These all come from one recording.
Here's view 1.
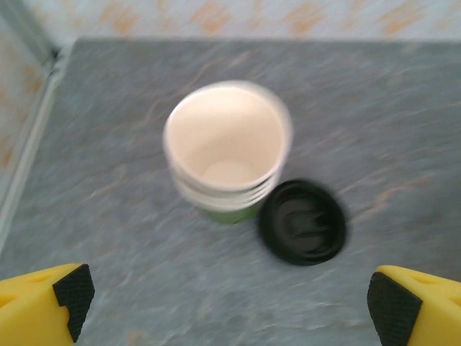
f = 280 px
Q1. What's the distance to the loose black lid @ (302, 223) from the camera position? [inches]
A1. 12

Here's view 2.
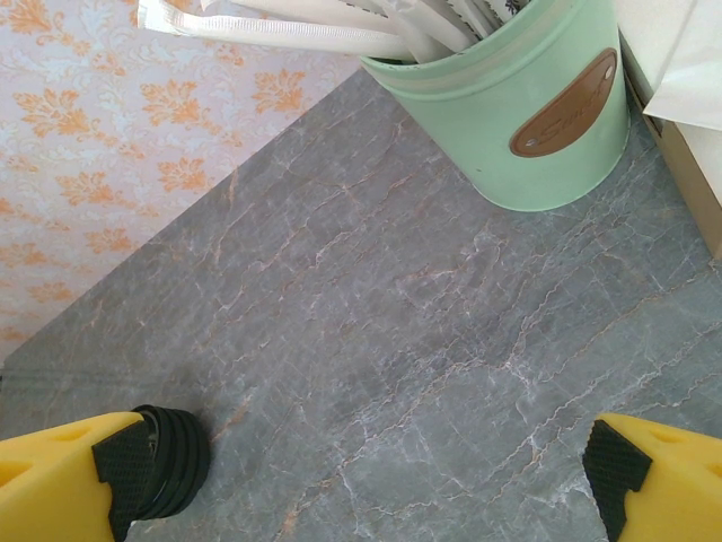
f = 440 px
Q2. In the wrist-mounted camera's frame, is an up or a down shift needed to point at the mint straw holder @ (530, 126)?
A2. up

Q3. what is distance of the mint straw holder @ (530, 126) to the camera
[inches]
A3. 8

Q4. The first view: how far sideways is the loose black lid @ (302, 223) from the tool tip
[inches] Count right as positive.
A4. +3

